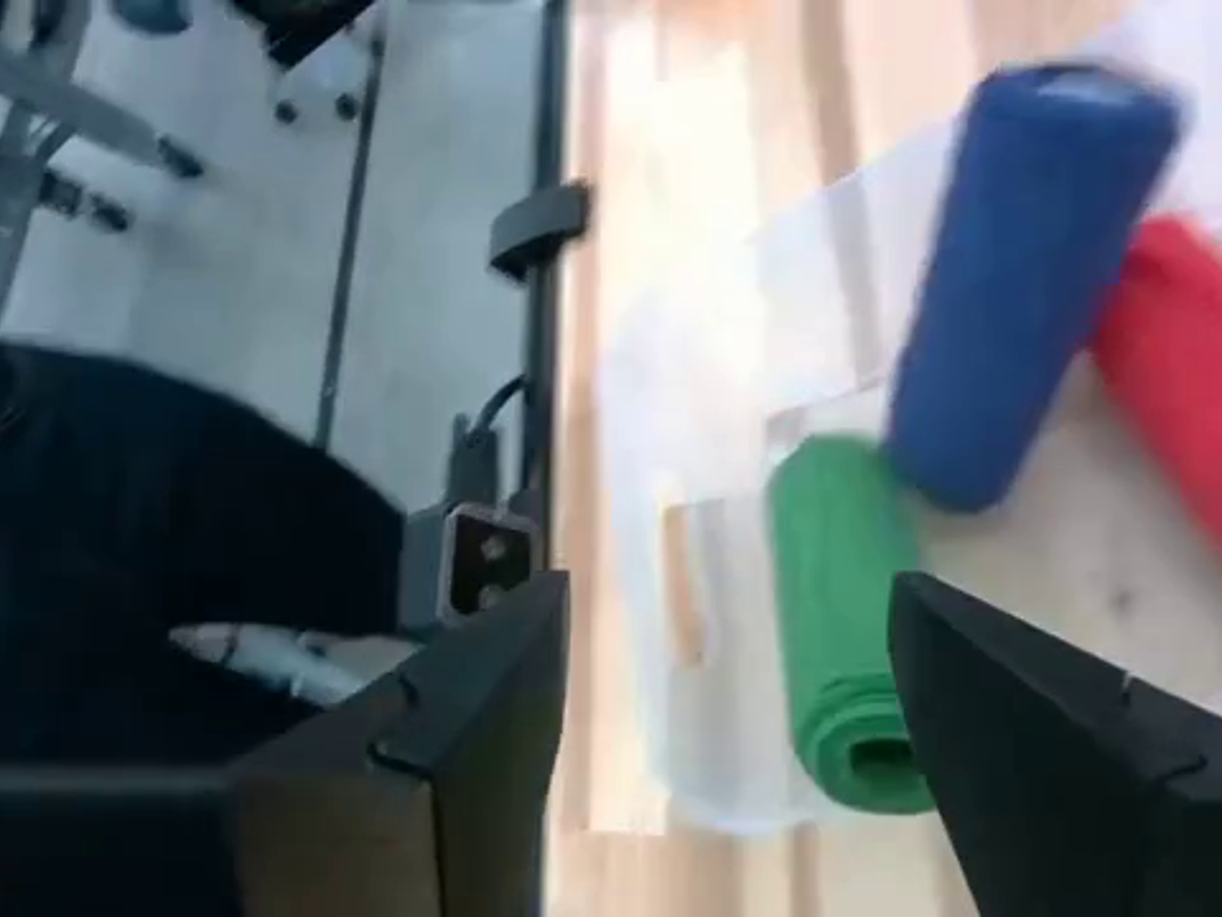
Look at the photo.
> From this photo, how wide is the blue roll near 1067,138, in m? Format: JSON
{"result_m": 0.039}
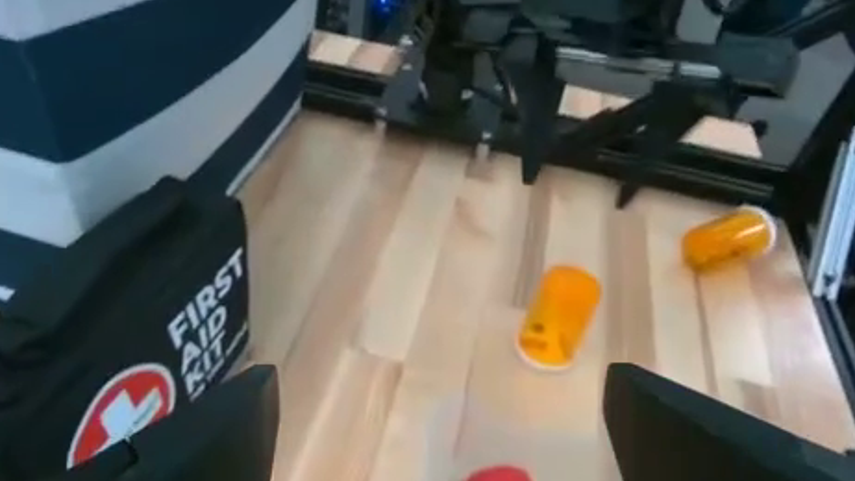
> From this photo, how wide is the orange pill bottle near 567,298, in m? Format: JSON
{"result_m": 0.043}
